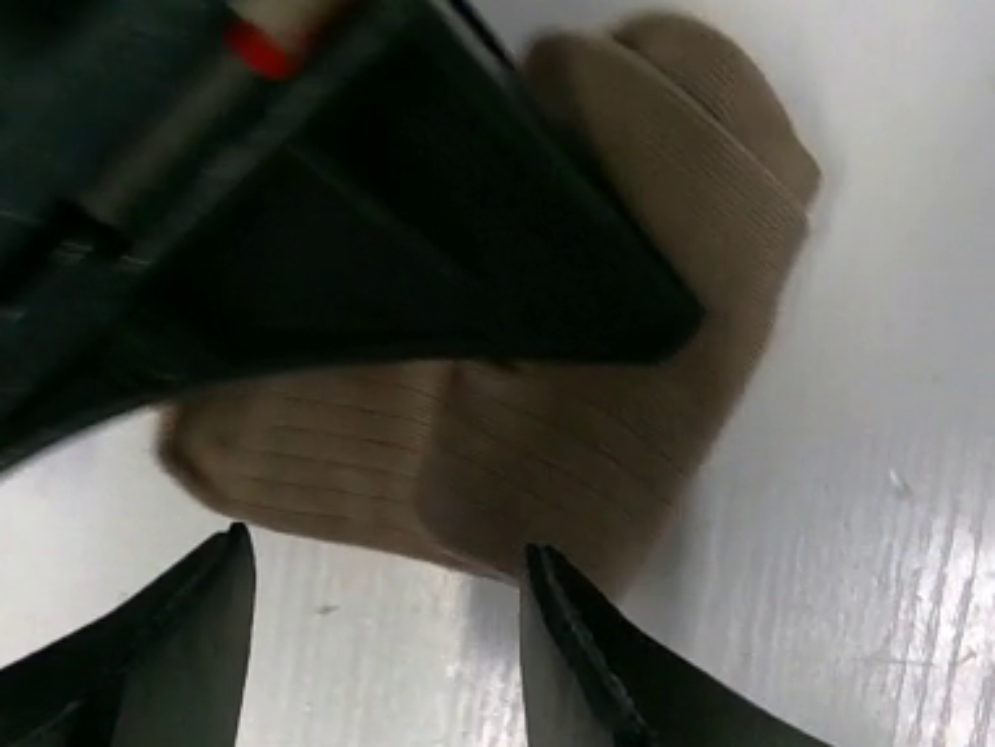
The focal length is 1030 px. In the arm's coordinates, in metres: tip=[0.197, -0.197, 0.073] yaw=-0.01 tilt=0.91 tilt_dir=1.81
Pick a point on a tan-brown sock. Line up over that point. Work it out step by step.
Tan-brown sock: at (484, 450)
Going straight down, the gripper lands at: (460, 538)
Offset right in the picture ≈ 0.005 m
Offset up in the picture ≈ 0.016 m
Picture right, in the arm's axes = (cos(yaw), sin(yaw)) = (cos(-0.01), sin(-0.01)) = (1.000, -0.010)
Picture up, in the arm's axes = (-sin(yaw), cos(yaw)) = (0.010, 1.000)
Move = offset right × picture right + offset up × picture up = 0.005 × (1.000, -0.010) + 0.016 × (0.010, 1.000) = (0.005, 0.016) m
Goal = tip + move = (0.197, -0.197) + (0.005, 0.016) = (0.202, -0.181) m
Distance to move = √(0.005² + 0.016²) = 0.017 m
Lined up already (within 0.02 m)? 0.017 < 0.02, so yes
